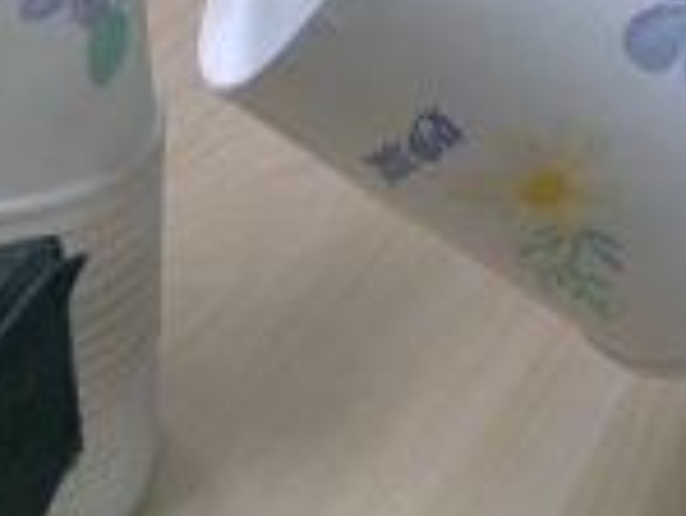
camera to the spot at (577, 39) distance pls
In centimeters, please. 13
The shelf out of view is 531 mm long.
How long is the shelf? 531 mm
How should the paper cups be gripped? Grip them gently so the thin walls don't get crushed.
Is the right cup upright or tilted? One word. Tilted
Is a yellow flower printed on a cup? Yes, on the right cup.
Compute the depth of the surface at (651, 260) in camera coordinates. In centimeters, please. 15
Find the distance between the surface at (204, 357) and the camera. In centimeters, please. 29
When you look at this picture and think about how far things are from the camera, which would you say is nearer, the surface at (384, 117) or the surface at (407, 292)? surface at (384, 117)
